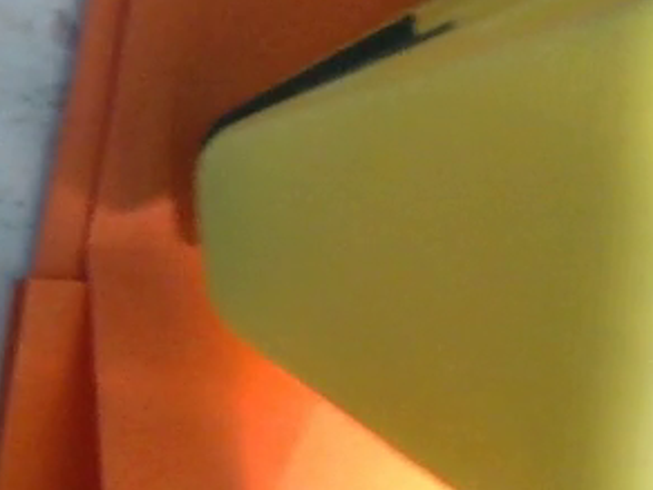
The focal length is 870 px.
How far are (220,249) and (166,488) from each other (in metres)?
0.03

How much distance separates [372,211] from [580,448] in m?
0.02

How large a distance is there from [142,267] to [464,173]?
3.9 centimetres

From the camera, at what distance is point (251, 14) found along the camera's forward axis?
0.274 ft

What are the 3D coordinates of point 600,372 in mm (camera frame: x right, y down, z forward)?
(15, 7, 47)

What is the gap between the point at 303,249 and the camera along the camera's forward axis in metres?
0.06

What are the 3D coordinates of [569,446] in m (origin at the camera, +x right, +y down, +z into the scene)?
(0.014, 0.011, 0.050)

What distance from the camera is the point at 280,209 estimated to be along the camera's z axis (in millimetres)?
61

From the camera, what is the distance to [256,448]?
93 mm

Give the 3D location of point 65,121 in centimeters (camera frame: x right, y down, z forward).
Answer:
(-2.2, -1.0, 7.3)

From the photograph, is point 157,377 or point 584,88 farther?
point 157,377

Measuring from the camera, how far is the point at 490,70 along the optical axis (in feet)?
0.16

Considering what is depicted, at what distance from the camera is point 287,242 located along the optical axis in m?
0.06

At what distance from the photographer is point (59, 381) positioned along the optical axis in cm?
7.5

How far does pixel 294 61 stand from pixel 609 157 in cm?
4.9

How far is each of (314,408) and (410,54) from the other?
0.162 feet

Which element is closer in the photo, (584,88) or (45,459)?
(584,88)

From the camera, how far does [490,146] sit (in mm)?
49

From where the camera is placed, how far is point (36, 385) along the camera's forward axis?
0.07 metres

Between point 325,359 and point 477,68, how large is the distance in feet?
0.08

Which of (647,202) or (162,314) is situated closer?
(647,202)
